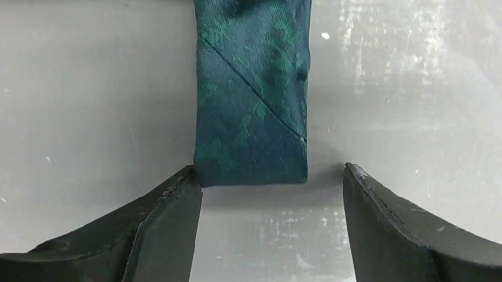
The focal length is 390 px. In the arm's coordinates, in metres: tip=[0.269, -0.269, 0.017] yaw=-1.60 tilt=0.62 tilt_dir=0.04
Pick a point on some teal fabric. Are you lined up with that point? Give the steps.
Teal fabric: pixel (253, 40)
Where the gripper would land if lowered straight down: (270, 174)
Gap right in the picture ≈ -0.003 m
Gap up in the picture ≈ 0.051 m
Picture right, in the arm's axes = (cos(yaw), sin(yaw)) = (cos(-1.60), sin(-1.60)) = (-0.029, -1.000)
Picture up, in the arm's axes = (-sin(yaw), cos(yaw)) = (1.000, -0.029)
Move = gap right * picture right + gap up * picture up = -0.003 * (-0.029, -1.000) + 0.051 * (1.000, -0.029) = (0.051, 0.002) m
Goal = tip + move = (0.269, -0.269) + (0.051, 0.002) = (0.320, -0.267) m
Length of the move = sqrt(0.051^2 + 0.002^2) = 0.051 m
Lined up (within 0.02 m)? 0.051 >= 0.02, so no
